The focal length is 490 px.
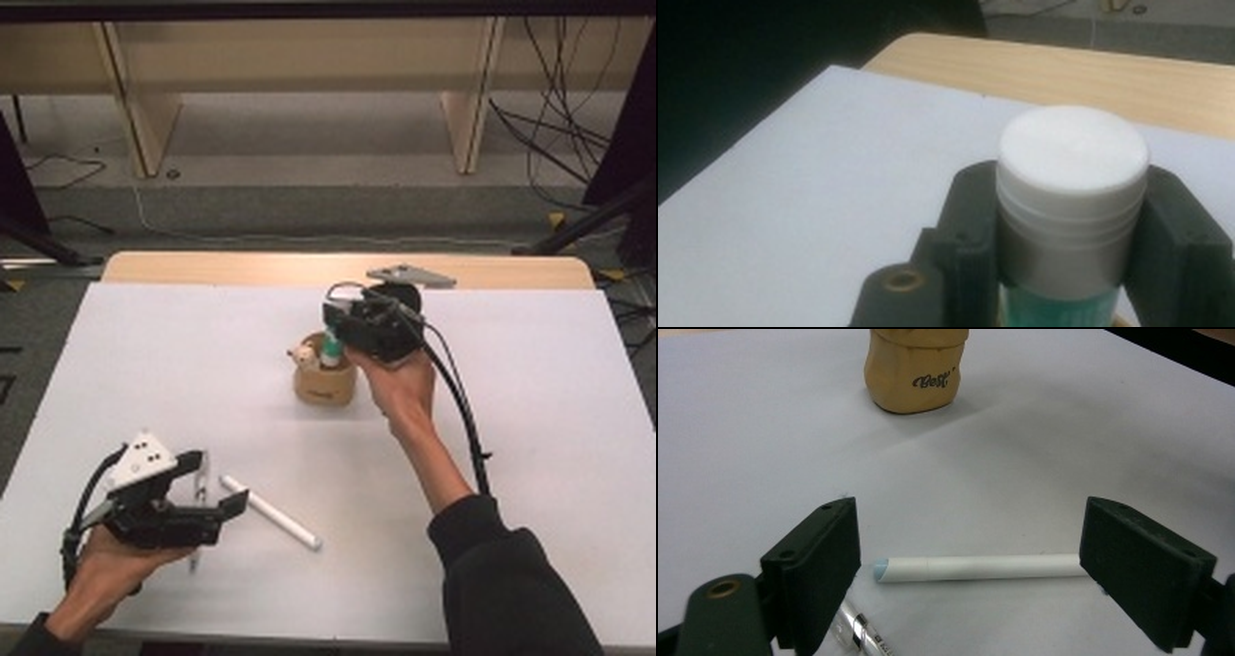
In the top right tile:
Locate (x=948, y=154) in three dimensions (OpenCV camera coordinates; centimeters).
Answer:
(0.2, -0.6, 34.5)

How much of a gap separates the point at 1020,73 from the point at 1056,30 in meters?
1.368

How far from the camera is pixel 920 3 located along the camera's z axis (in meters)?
1.245

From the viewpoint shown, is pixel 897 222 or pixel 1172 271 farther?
pixel 897 222

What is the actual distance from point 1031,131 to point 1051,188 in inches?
0.62

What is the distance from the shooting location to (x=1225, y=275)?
0.068 meters

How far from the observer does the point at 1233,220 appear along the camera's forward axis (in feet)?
0.743

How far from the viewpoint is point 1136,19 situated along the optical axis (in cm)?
158.6

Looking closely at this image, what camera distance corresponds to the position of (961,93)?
393 millimetres

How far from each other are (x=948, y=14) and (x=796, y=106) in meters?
0.893

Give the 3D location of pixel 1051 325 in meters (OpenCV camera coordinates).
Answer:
(0.020, 0.031, 0.091)

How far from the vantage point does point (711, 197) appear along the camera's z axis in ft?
1.336

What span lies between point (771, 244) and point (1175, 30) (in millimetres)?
1484

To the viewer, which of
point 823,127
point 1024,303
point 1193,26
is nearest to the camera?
point 1024,303

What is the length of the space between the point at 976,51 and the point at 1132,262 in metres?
0.406

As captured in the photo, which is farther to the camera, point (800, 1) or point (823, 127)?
point (800, 1)

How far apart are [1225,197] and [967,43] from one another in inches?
12.28

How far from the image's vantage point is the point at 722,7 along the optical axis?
895mm

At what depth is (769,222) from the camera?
1.176ft

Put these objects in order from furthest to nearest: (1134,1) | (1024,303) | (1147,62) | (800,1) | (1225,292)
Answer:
(1134,1) → (800,1) → (1147,62) → (1024,303) → (1225,292)

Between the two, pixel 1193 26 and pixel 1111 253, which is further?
pixel 1193 26

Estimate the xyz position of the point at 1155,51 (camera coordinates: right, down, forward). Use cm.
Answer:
(63.7, -34.6, 142.5)

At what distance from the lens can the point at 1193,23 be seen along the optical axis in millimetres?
1462
